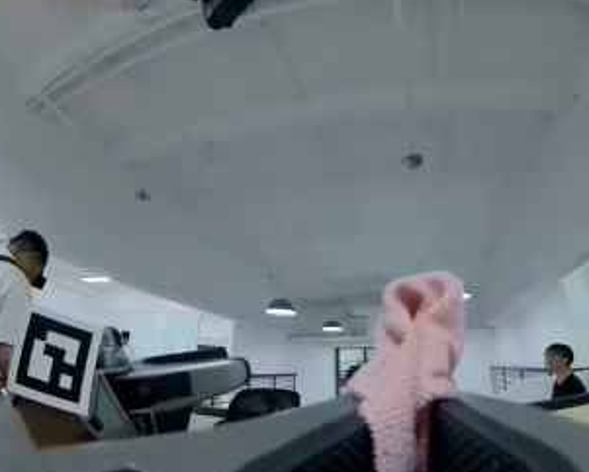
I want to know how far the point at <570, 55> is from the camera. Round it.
1.6m
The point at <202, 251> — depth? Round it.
5.3m
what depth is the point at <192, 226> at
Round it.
5.1m
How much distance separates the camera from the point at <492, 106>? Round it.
2.3m
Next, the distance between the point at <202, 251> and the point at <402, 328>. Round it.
5.4m
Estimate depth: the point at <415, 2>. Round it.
1.7m
